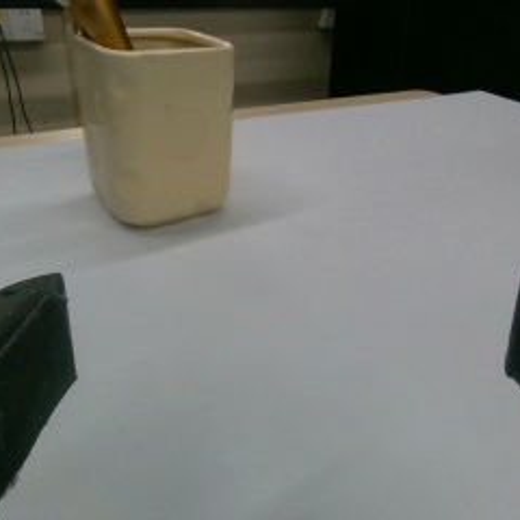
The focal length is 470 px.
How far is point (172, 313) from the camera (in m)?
0.240
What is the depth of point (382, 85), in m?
1.540
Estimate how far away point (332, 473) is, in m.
0.170
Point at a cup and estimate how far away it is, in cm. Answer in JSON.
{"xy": [154, 89], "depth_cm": 25.8}
